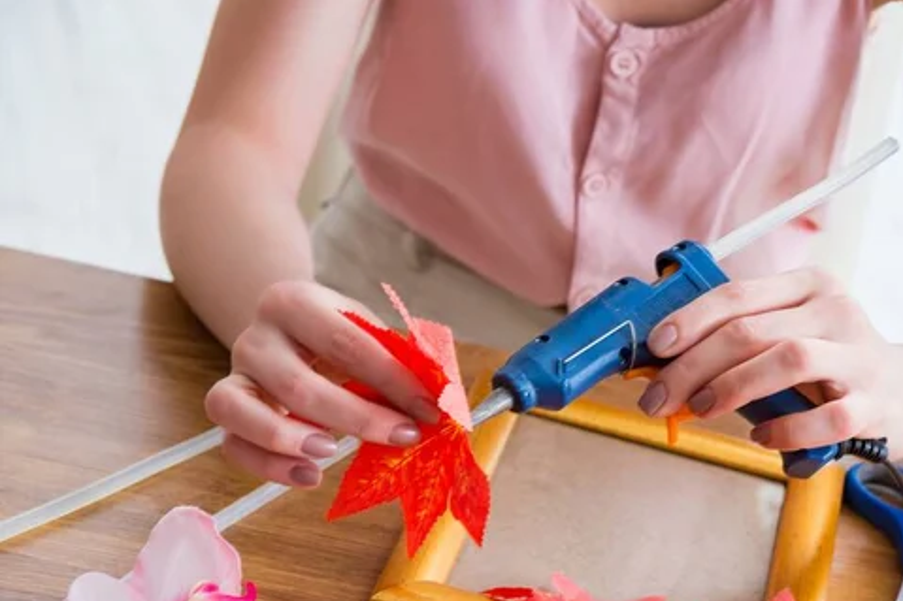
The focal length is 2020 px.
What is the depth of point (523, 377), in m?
0.902
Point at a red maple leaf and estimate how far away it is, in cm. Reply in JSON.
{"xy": [436, 447], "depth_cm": 95.0}
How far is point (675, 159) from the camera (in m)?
1.301
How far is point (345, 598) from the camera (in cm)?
99.2
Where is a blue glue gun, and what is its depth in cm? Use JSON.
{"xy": [641, 313], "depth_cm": 94.6}
